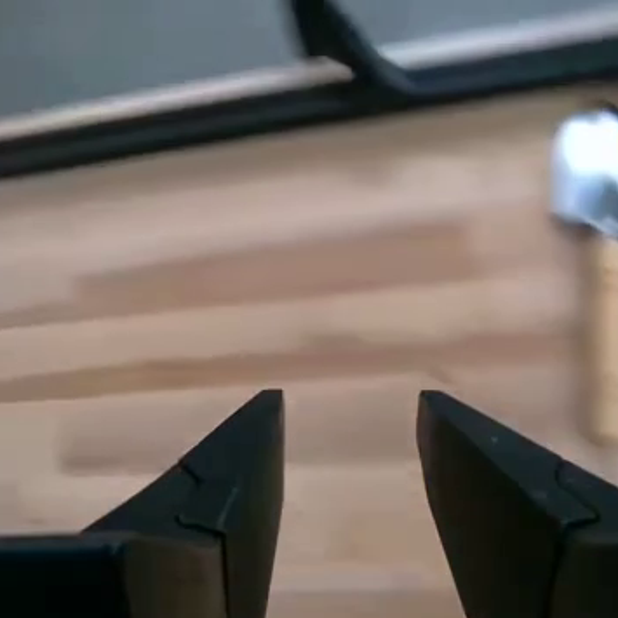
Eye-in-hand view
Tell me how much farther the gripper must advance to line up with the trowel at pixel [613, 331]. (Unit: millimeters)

approx. 143 mm

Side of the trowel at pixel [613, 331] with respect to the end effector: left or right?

right

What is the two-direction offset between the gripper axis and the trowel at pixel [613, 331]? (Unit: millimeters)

right: 131 mm / down: 43 mm

